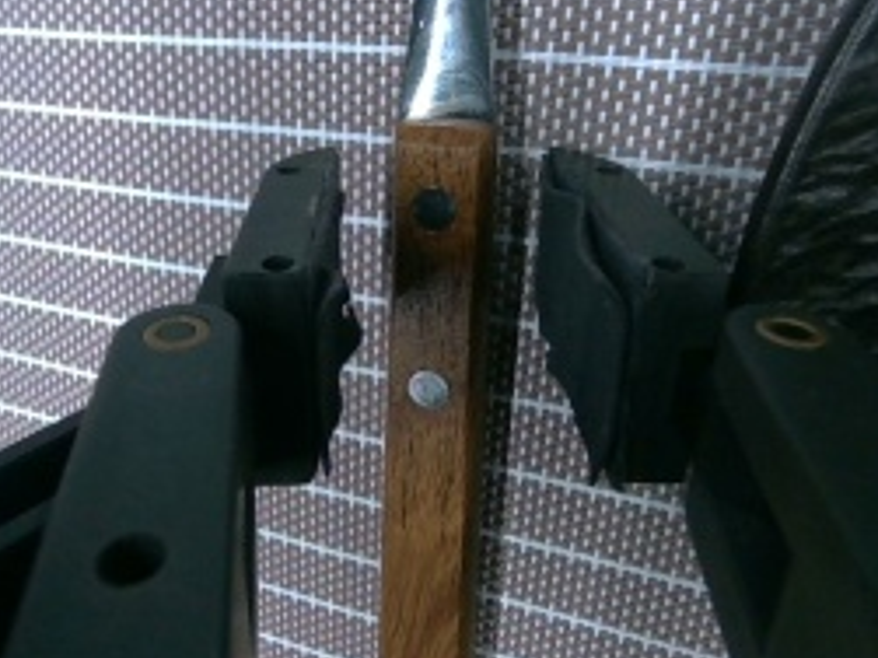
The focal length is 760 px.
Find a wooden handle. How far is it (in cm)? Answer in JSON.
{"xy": [445, 148], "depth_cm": 9.1}
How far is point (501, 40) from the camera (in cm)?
10.1
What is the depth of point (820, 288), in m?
0.08
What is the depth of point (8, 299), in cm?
15.1
